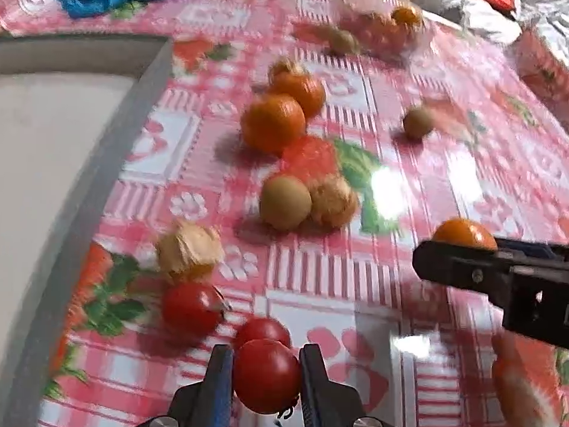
the brown round fruit at <285, 197> z-depth: 17 cm
